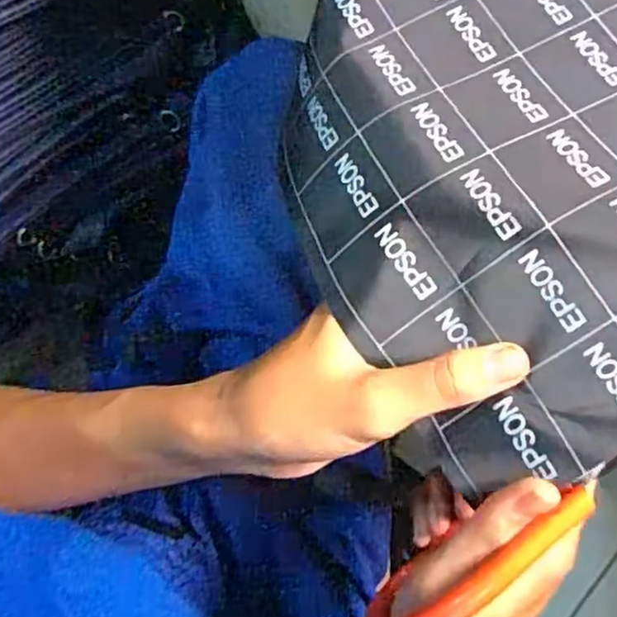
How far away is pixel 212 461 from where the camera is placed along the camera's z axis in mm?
279

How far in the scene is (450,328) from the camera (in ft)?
0.813

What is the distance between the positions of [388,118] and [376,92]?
0.018m

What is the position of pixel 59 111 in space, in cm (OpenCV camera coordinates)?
(-25.0, -21.2, 72.1)

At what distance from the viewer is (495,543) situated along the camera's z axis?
226 mm

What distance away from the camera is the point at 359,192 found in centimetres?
25.9

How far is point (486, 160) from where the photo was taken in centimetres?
24.1

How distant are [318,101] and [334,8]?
0.046 metres

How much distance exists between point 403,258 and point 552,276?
57 millimetres

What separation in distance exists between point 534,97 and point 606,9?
0.059m

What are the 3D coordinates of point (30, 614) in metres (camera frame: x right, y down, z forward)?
(-0.135, 0.153, 0.398)

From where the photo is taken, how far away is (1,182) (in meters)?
0.737

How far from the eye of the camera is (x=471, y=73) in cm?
26.2

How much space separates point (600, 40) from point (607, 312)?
12.6 cm

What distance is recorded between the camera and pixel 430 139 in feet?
0.825

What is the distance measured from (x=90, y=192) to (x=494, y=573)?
0.673m

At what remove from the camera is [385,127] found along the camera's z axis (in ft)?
0.856

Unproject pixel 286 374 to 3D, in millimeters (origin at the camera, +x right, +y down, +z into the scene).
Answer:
(-5, 23, 256)
